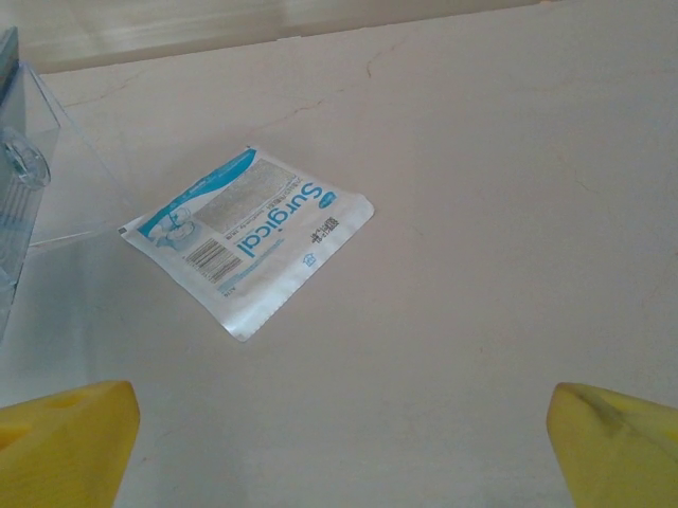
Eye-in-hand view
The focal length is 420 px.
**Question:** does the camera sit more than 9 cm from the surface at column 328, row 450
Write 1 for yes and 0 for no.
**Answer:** 1

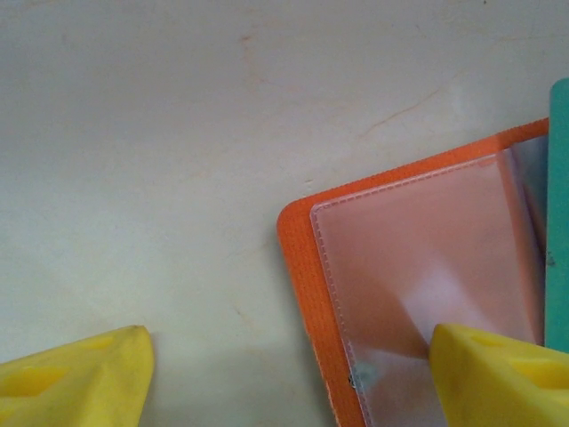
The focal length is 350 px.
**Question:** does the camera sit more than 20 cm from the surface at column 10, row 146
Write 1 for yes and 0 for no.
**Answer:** 0

